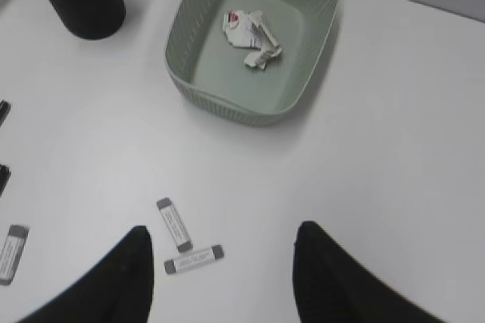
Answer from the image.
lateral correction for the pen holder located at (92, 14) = left
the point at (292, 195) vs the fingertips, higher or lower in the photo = higher
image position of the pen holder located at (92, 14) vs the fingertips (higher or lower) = higher
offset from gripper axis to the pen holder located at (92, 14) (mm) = left 139, then up 47
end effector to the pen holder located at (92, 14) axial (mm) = 369
